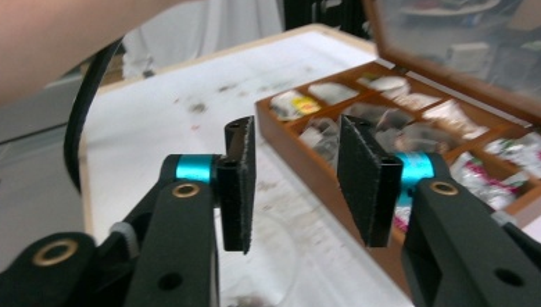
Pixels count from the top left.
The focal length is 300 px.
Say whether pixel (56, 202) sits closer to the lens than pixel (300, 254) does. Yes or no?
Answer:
No.
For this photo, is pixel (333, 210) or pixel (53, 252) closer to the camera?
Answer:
Pixel (53, 252).
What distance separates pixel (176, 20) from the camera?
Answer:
Approx. 65.1 in.
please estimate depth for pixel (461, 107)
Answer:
Approx. 13.0 in.
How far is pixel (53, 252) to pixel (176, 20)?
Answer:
Approx. 71.8 in.
